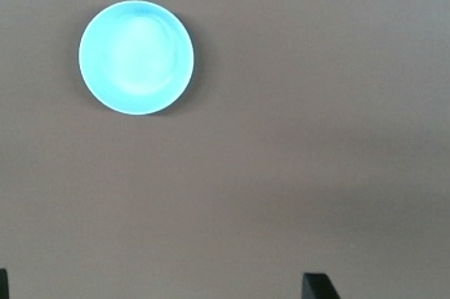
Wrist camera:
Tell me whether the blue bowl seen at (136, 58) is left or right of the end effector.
left
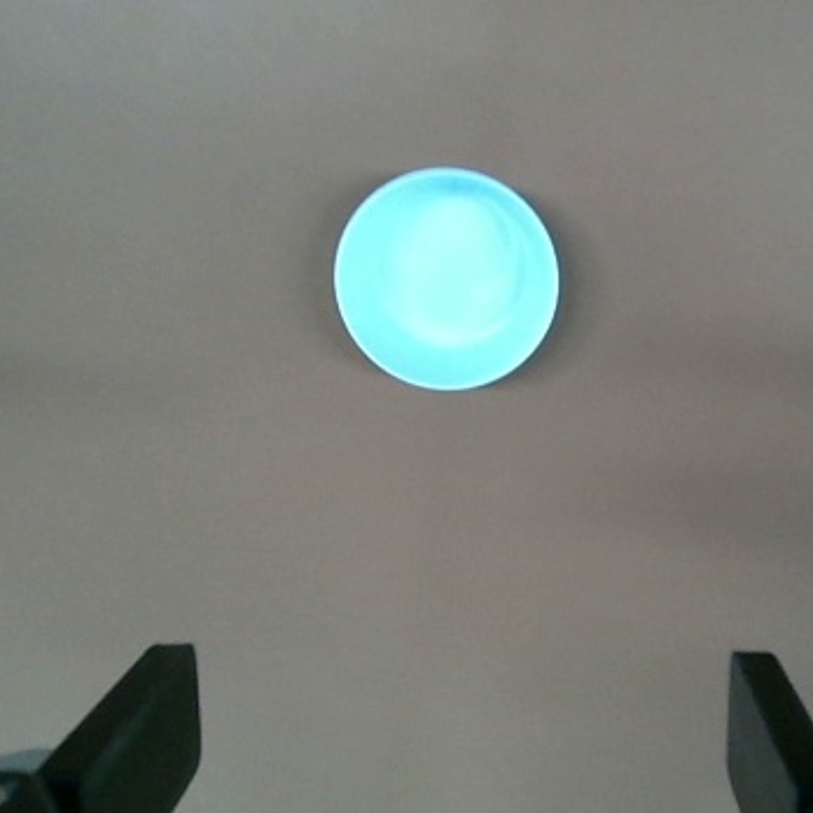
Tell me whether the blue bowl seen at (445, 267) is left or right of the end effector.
left
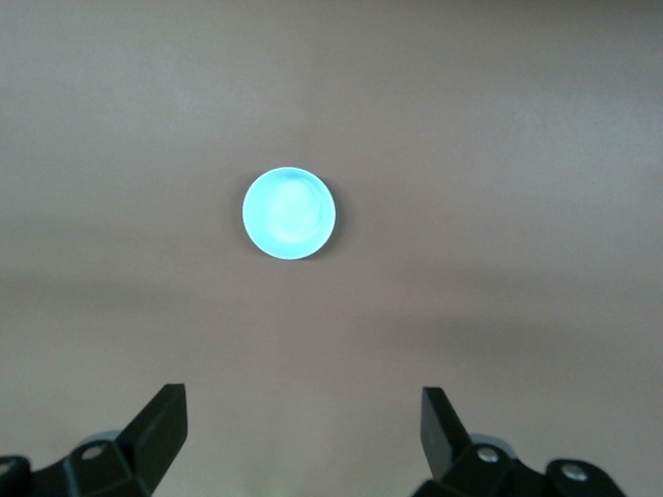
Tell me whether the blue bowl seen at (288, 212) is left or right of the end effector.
left
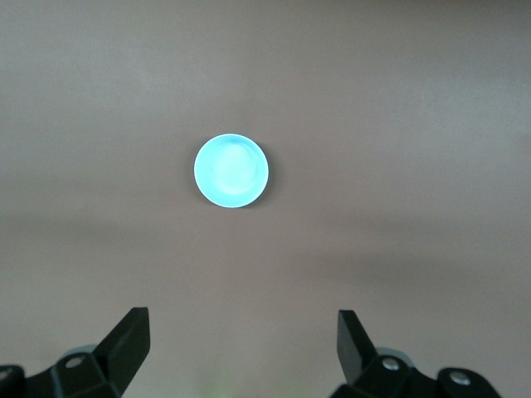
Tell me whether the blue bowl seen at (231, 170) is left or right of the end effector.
left
